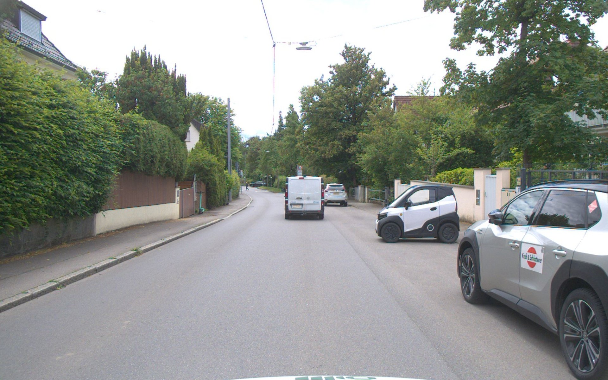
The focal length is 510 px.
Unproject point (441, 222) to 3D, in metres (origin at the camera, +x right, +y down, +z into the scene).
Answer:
(3.67, 0.93, 14.20)

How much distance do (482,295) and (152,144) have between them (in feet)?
41.8

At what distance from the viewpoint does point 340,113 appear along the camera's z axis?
50046 millimetres

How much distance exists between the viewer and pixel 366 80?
51299 millimetres

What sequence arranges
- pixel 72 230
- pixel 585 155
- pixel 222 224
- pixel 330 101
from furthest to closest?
pixel 330 101 → pixel 222 224 → pixel 585 155 → pixel 72 230

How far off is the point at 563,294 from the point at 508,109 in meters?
15.3

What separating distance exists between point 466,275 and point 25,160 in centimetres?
773

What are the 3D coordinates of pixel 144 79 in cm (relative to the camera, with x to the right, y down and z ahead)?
(-649, -404, 2021)

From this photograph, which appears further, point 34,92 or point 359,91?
point 359,91

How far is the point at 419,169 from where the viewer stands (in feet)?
108

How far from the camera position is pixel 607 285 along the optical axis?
385 cm

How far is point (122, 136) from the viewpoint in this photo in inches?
565

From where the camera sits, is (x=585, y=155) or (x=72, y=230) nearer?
(x=72, y=230)

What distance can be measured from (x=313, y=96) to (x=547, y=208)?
153 feet

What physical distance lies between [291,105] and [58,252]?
2516 inches

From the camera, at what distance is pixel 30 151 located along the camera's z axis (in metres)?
9.20

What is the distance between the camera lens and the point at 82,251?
1150 centimetres

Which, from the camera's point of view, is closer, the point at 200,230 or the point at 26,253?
the point at 26,253

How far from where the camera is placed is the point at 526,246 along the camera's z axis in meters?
5.39

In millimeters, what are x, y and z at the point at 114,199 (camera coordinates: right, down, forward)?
(-5909, 356, 15508)

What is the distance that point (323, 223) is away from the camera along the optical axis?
21.0 m

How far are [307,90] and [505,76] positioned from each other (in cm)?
3843

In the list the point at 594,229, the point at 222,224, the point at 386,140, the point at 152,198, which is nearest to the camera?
the point at 594,229
